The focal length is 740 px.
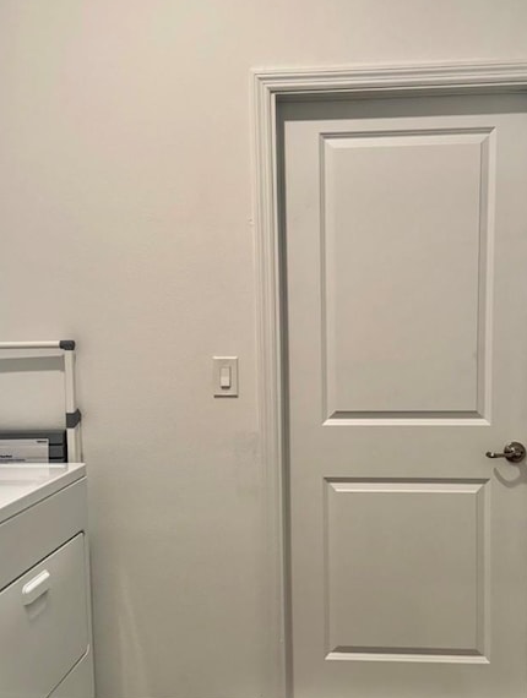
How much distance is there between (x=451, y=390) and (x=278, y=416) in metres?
0.54

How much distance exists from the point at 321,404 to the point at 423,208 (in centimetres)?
68

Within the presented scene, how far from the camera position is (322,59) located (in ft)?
7.32

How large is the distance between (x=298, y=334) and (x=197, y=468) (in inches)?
20.9

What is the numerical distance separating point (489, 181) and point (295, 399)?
895mm

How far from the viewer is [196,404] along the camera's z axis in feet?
7.68

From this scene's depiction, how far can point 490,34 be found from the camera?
2.16 metres

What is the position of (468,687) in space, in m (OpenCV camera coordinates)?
(0.66, 1.09, 2.28)

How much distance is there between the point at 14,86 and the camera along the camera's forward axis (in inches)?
93.6

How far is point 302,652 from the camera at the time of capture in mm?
2364

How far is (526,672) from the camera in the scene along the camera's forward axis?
2247mm

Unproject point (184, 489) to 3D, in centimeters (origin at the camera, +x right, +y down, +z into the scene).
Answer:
(-25, 45, 236)

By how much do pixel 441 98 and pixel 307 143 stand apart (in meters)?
0.43

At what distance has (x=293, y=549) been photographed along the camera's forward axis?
7.75 feet

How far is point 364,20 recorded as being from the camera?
87.2 inches

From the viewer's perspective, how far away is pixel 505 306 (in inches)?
87.4

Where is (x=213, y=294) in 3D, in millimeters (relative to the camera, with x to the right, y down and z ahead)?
(-152, -167, 2317)

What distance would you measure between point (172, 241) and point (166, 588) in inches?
43.4
